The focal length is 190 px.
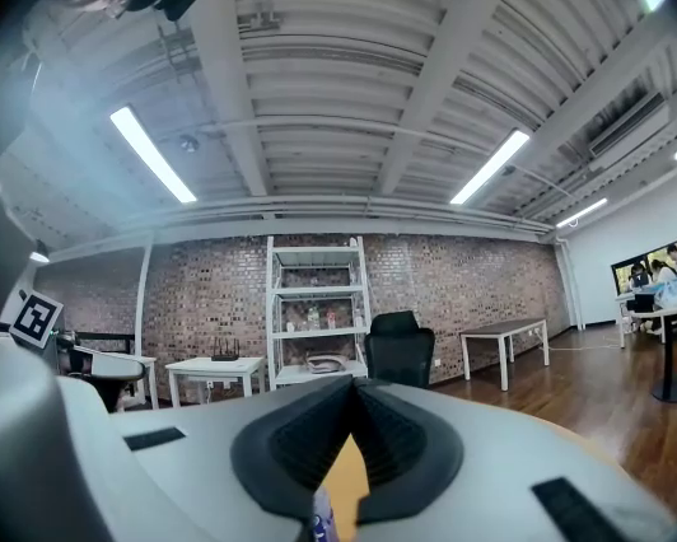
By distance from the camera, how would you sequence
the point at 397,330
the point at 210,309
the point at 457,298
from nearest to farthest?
the point at 397,330, the point at 210,309, the point at 457,298

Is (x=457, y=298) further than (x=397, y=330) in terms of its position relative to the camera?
Yes

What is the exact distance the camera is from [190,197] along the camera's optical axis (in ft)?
5.59

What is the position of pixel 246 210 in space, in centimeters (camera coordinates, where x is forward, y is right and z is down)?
(230.5, -117.5, -77.1)

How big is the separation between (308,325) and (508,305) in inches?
134.32

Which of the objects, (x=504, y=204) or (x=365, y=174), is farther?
(x=504, y=204)

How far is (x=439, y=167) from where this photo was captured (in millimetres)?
2206

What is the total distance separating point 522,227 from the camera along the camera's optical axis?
2841 mm

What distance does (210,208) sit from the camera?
2249 mm

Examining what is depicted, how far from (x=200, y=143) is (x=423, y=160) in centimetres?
258.8

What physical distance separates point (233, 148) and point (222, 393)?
102.57 inches

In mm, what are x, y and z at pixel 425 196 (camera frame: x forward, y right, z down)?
(2826, 1387, -1220)

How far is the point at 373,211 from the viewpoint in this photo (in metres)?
2.52

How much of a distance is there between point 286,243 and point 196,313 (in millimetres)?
1533

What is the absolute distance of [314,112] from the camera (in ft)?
5.05

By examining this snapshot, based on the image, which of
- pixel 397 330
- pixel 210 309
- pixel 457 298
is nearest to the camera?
pixel 397 330

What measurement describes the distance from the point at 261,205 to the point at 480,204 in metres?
3.27

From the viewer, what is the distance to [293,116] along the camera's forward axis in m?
1.56

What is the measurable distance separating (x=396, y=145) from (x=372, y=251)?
1385mm

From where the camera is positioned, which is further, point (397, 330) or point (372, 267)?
point (372, 267)

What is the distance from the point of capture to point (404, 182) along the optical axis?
252.2cm

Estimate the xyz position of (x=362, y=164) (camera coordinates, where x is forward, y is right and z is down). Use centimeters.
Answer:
(222.3, 27.6, -132.4)

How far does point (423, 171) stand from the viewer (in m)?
2.29
